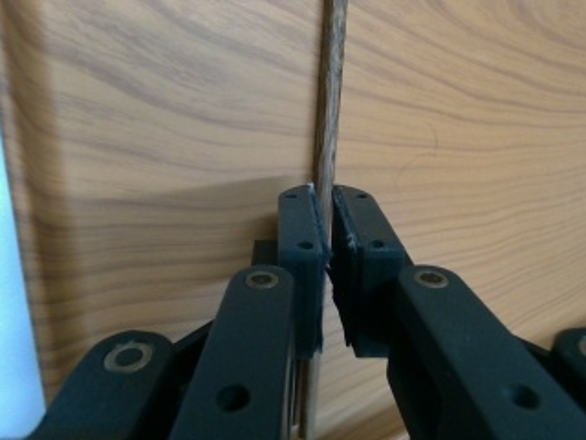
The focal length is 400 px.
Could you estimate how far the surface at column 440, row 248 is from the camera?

About 14.1 cm

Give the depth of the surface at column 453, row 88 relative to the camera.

About 14.4 cm

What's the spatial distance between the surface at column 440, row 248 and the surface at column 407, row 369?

About 7.8 cm

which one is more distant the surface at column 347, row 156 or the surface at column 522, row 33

The surface at column 522, row 33

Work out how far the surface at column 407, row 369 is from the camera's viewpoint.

About 7.1 cm

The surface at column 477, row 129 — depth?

About 14.9 cm

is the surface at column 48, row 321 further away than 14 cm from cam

No

